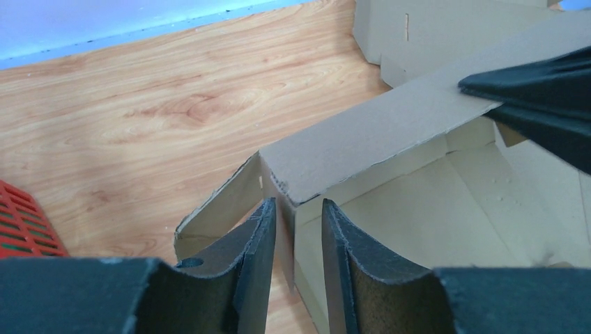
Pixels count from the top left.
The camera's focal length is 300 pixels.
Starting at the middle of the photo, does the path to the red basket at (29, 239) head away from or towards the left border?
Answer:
towards
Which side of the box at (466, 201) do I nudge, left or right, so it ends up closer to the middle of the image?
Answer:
right
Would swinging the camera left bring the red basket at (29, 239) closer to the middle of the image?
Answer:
yes
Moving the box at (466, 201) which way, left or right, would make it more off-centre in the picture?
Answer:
right
